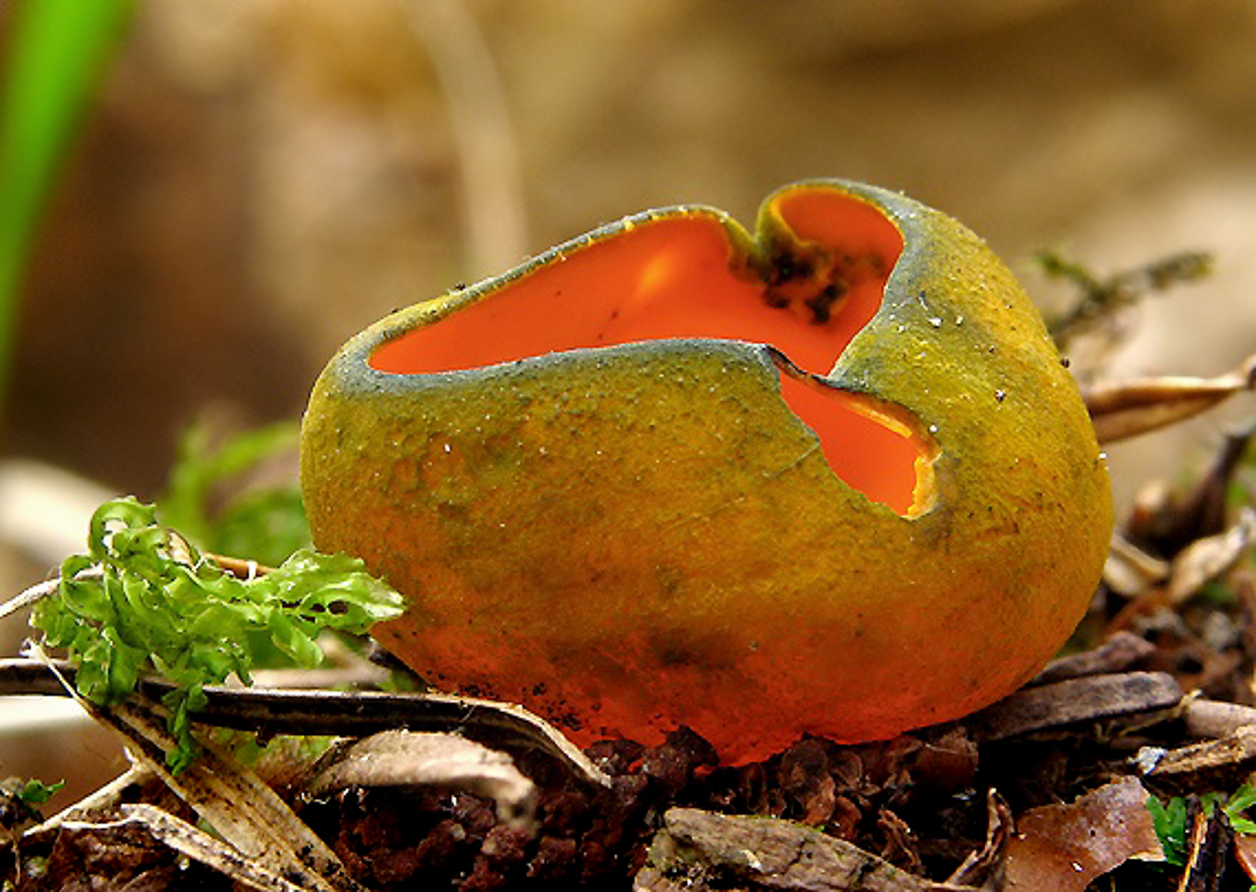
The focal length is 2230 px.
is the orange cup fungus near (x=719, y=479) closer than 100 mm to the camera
yes

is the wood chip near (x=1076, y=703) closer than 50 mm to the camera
no

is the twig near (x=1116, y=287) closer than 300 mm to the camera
yes

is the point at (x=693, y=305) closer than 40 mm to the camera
no

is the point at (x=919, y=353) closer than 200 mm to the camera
yes

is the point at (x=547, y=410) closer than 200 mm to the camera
yes

